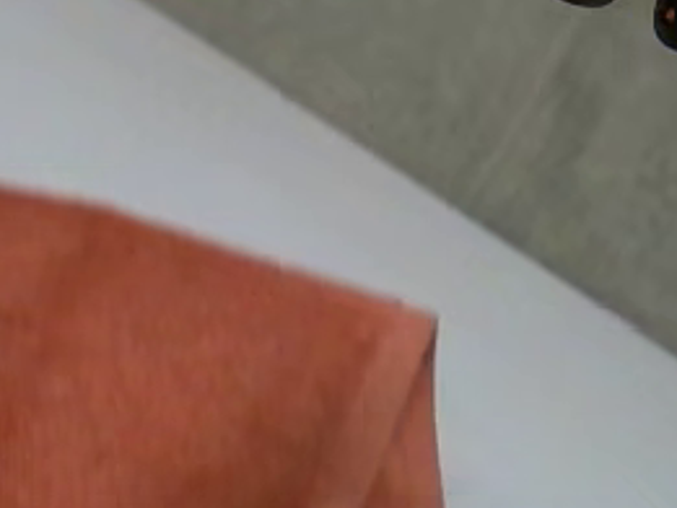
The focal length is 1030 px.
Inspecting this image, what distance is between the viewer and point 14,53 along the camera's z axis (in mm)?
614

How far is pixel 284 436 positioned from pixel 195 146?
0.321 meters

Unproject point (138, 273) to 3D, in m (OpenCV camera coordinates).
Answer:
(-0.068, 0.007, 0.342)

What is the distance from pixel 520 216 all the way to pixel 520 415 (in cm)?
23.2

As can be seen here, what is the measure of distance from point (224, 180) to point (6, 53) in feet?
0.512

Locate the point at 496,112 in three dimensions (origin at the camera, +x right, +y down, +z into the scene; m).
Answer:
(0.107, -0.096, 0.710)

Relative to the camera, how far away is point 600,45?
0.669m

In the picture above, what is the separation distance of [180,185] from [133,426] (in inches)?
10.32

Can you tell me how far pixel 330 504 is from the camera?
32.1 centimetres

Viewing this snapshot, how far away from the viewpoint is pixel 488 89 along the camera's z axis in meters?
0.709

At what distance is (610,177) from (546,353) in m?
0.152

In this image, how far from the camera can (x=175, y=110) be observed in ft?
2.142

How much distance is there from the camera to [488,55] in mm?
706

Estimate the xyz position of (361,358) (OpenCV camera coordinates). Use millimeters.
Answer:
(7, 36, 349)

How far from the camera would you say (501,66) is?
2.305ft

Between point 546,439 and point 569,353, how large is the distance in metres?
0.113

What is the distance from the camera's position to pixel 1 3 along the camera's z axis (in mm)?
680

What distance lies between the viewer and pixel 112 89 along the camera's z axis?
24.99 inches
